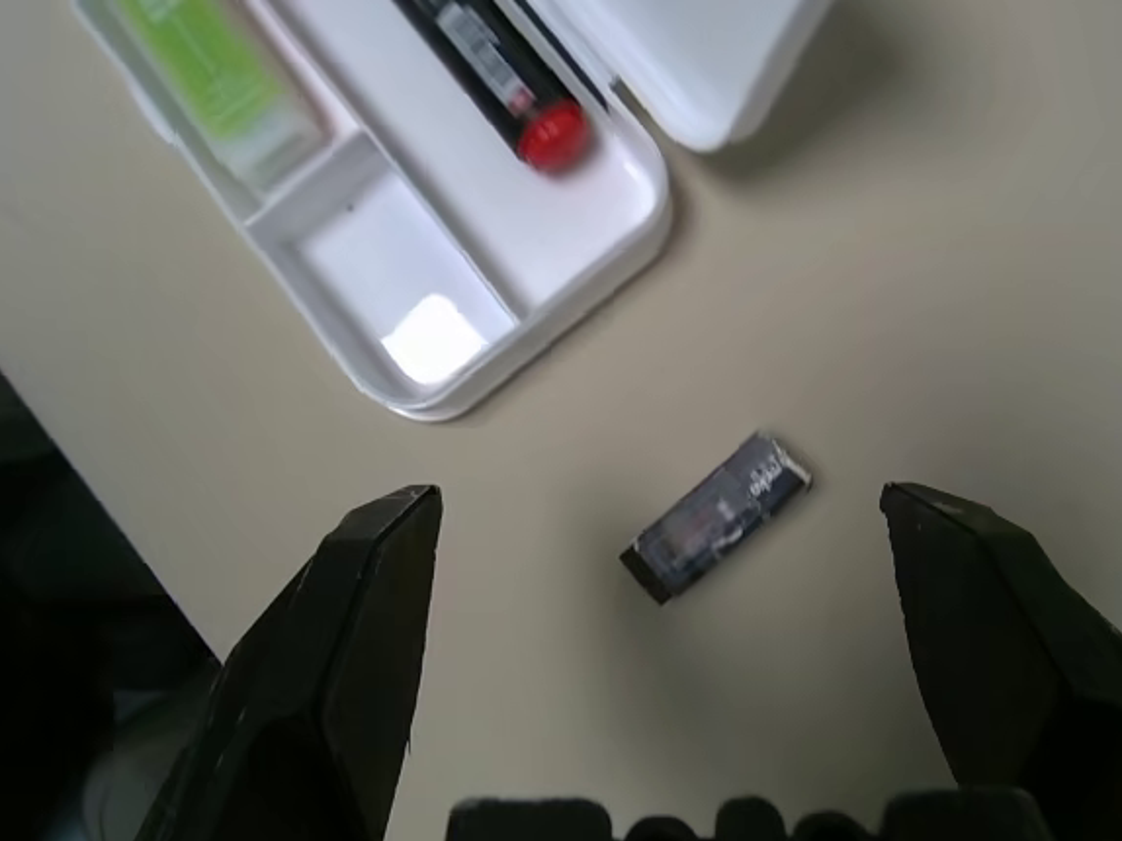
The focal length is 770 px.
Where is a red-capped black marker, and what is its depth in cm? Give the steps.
Position in the image: (493, 63)
Opposite edges: (470, 95), (530, 44)
Apparent size = √((530 − 470)² + (95 − 44)²) = 79 px
Physical size ≈ 1.8 cm
Depth = focal length × physical size / apparent size = 770 × 1.8 / 79 = 17.5 cm
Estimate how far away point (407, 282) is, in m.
0.186
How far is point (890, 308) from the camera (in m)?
0.179
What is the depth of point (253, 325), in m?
0.190
